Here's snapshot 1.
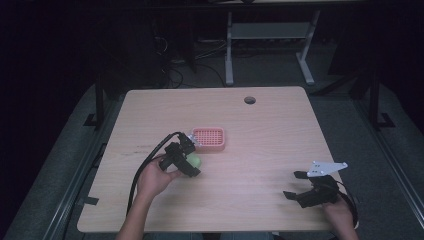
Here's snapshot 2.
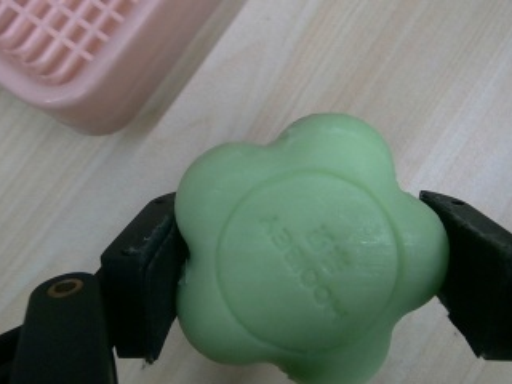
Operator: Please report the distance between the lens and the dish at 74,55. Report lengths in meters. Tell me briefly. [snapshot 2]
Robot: Its depth is about 0.14m.
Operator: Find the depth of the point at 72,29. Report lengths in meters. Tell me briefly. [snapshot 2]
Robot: Close to 0.14m.
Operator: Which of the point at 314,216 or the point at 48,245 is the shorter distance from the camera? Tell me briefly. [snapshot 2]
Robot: Closer: the point at 314,216
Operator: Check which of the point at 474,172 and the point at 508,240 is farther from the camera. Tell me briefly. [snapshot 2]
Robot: The point at 474,172 is further.
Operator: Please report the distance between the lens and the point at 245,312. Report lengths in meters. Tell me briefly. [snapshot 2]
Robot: The camera is 0.07m from the point at 245,312.
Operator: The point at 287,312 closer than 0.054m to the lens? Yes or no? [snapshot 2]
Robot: No
